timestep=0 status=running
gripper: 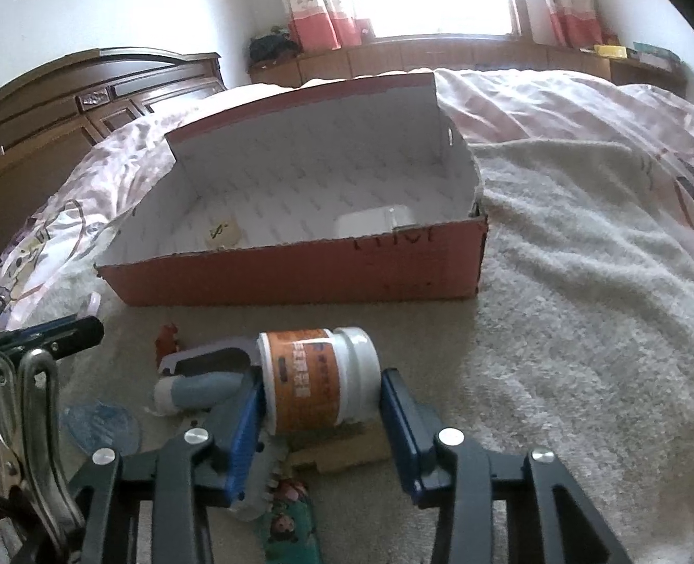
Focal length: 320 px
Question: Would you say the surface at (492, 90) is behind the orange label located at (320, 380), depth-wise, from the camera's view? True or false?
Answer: true

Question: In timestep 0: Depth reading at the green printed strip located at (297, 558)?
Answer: 8.7cm

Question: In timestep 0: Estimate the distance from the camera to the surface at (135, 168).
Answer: 56.8cm

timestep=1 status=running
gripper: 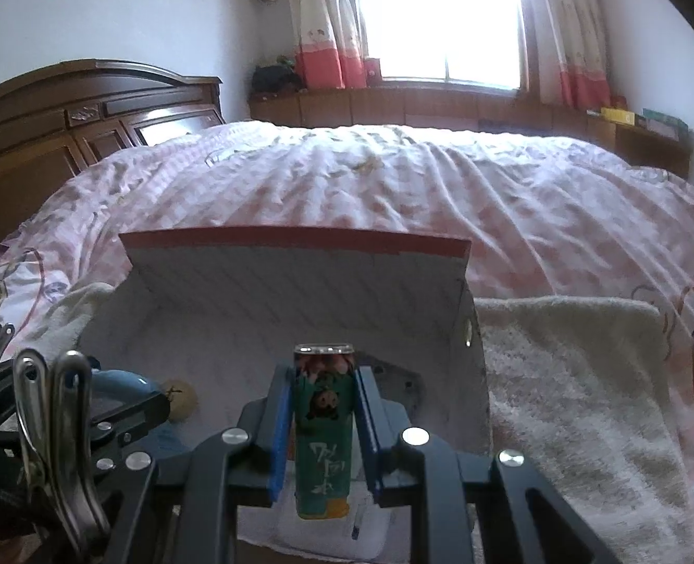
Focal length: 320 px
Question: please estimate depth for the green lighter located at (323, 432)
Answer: 10.4cm

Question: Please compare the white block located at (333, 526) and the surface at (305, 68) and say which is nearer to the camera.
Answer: the white block located at (333, 526)

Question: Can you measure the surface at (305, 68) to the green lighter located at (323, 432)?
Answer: 255.7cm

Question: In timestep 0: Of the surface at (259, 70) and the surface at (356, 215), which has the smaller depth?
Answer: the surface at (356, 215)

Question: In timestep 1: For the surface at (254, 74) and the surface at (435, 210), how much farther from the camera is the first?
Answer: 168.8cm

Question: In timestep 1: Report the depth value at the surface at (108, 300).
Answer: 21.5cm

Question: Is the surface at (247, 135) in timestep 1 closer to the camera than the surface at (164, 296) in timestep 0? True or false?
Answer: false

